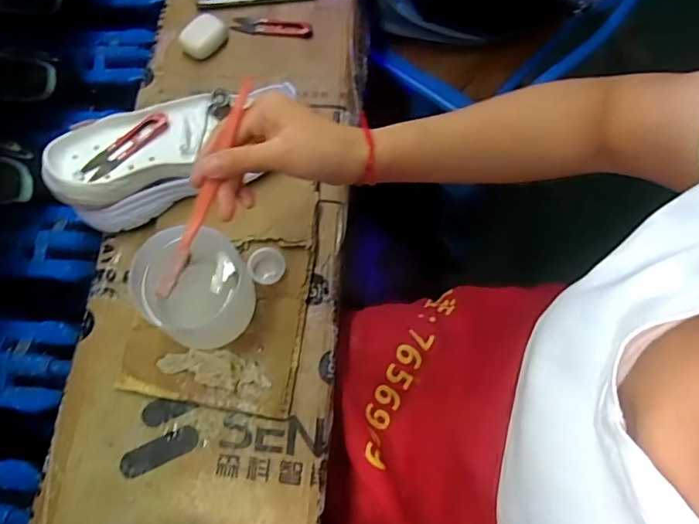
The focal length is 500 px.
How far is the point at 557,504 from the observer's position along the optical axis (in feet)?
0.82

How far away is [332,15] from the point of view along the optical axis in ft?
2.10

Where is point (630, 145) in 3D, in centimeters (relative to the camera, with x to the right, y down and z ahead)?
(20.2, -8.5, 38.7)

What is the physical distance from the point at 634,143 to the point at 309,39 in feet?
1.31

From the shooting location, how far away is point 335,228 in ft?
1.74

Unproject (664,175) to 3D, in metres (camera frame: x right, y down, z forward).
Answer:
(0.224, -0.063, 0.384)

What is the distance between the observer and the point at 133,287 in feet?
1.32

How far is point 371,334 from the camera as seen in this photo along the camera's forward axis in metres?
0.54

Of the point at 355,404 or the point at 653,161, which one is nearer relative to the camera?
the point at 653,161

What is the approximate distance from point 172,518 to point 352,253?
0.90 metres

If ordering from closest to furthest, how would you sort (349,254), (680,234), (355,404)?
(680,234), (355,404), (349,254)

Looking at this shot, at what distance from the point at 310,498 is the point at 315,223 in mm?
257

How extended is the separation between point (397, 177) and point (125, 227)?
285 mm

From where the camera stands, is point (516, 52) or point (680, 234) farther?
point (516, 52)

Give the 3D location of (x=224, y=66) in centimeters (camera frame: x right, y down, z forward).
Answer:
(-15.6, -24.3, 60.9)

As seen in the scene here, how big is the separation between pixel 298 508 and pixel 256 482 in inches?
1.65

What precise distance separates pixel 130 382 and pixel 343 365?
0.683 ft

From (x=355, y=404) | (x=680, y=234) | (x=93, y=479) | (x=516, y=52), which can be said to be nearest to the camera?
(x=680, y=234)

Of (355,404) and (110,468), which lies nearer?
(110,468)

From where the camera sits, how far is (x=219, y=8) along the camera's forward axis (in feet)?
2.06

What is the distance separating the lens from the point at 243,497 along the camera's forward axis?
0.43 meters

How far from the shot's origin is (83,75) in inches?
25.60

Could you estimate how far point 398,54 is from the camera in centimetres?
88.9
